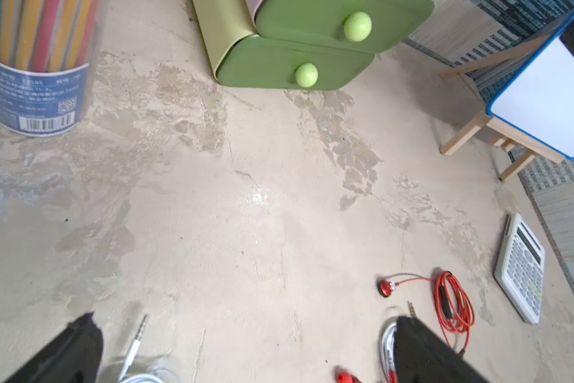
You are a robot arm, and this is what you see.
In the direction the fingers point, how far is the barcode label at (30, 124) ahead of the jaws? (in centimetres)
13.0 cm

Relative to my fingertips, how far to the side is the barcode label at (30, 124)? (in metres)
0.145 m left

